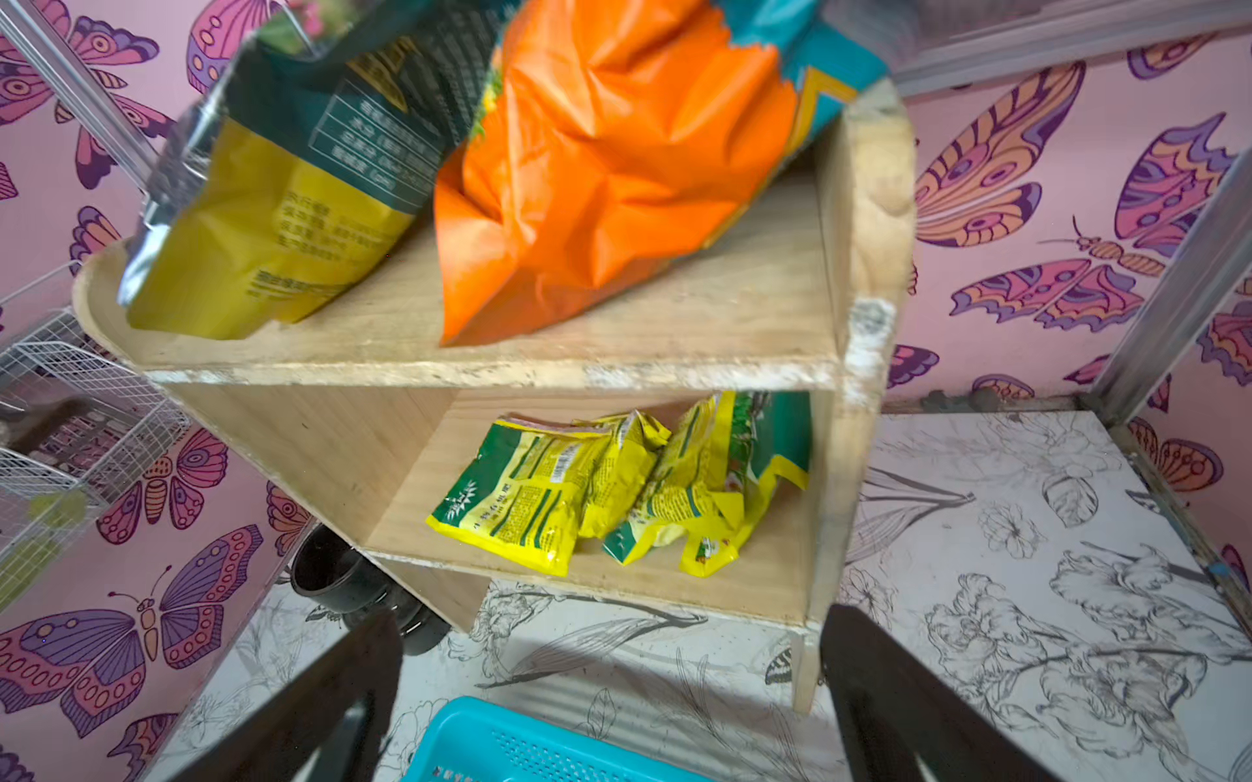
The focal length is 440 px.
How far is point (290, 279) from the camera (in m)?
0.202
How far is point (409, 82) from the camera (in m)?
0.201
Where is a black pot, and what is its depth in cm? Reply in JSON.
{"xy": [336, 577], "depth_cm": 47.2}
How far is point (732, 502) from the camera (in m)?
0.223
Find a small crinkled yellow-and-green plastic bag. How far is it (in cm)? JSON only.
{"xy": [510, 509], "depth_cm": 36.1}
